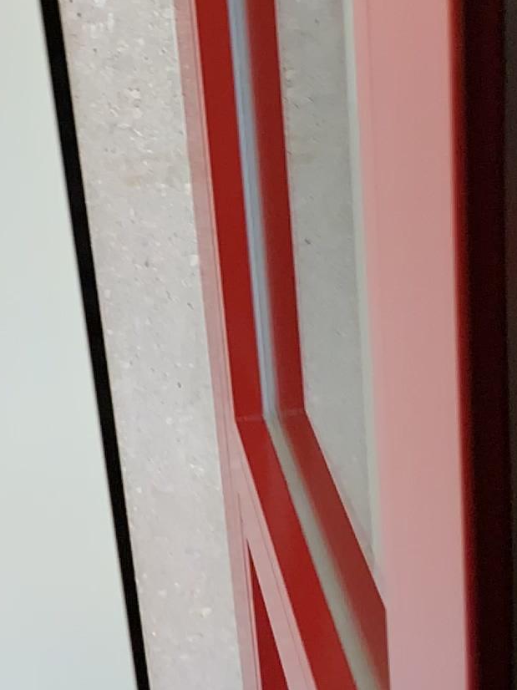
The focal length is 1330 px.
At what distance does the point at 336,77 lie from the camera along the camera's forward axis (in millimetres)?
939

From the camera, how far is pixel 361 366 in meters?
0.58

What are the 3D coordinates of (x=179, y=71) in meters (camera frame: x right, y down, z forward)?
(-0.05, -0.18, 0.88)

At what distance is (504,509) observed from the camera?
358 millimetres

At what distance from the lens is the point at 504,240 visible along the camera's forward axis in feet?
1.10

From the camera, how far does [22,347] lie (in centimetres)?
116

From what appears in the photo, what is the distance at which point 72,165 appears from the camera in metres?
1.11

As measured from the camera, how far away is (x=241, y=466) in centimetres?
87

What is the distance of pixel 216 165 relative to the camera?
0.81 meters

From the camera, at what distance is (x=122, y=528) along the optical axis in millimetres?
1134
